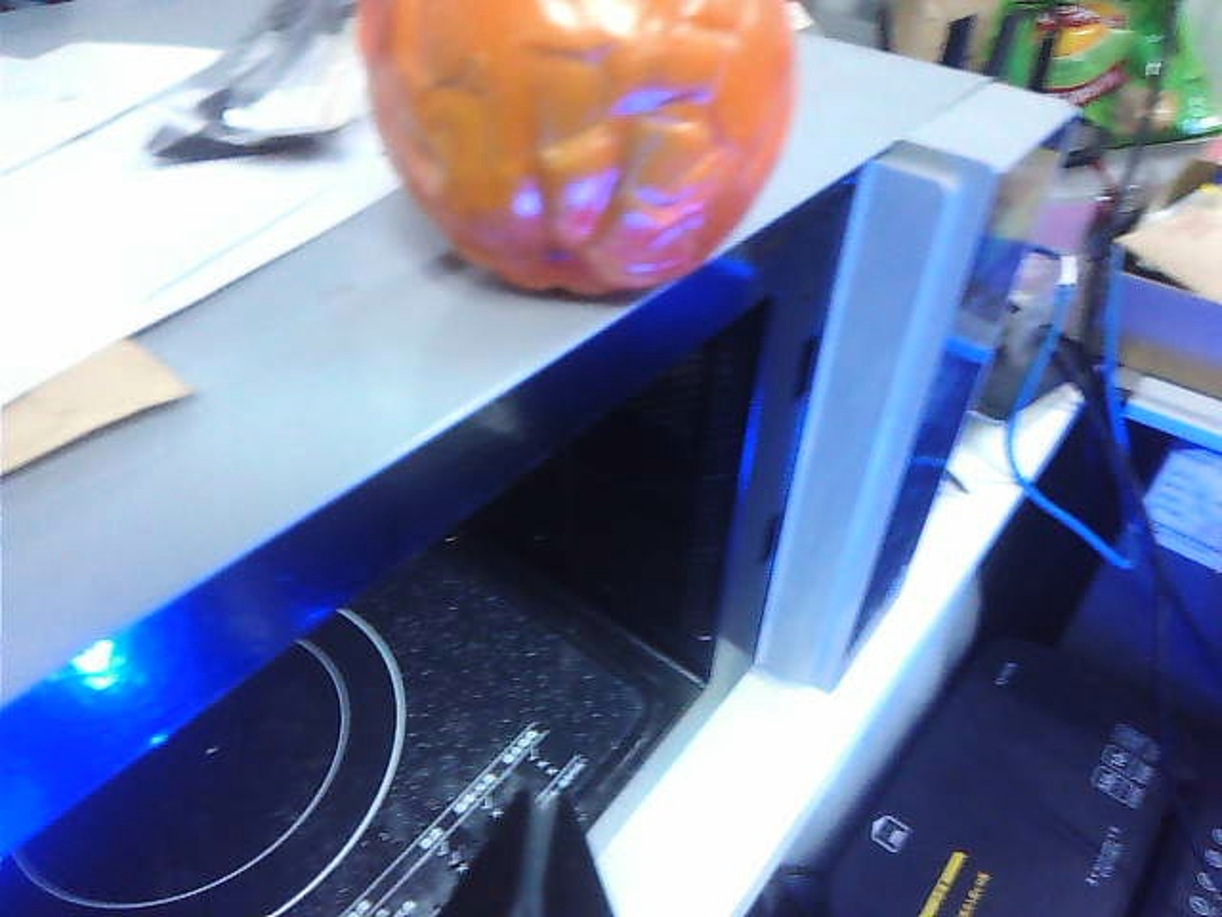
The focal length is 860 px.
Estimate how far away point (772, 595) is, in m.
0.37
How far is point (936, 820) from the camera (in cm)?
61.8
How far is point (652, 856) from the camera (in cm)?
33.4
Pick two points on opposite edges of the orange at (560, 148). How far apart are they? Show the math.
True size ≈ 6.7 cm
Endpoints: (386, 148), (781, 148)
Apparent size = 781 − 386 = 395 px
